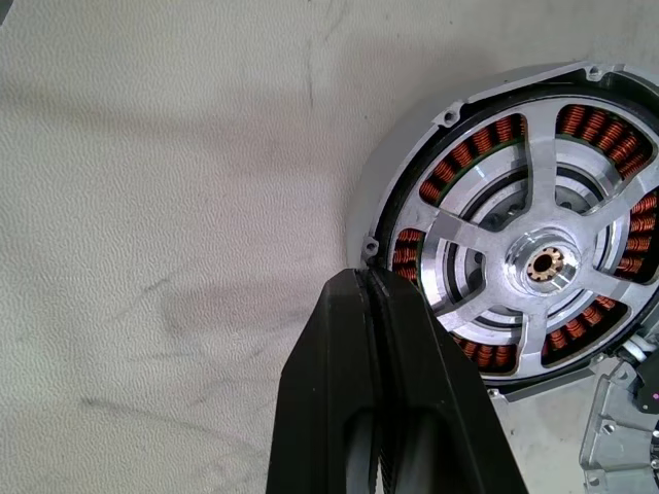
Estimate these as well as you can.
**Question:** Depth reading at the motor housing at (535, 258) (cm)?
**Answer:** 11.1 cm.

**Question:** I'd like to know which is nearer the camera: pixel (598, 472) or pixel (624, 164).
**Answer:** Pixel (624, 164).

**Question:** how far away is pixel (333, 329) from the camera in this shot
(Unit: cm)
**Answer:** 6.9 cm.

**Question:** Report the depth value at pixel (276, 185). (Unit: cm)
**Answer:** 12.0 cm.

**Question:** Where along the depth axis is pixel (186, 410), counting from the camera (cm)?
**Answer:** 12.6 cm.

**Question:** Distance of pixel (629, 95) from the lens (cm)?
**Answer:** 10.7 cm.

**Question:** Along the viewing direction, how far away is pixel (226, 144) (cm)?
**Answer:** 11.3 cm.

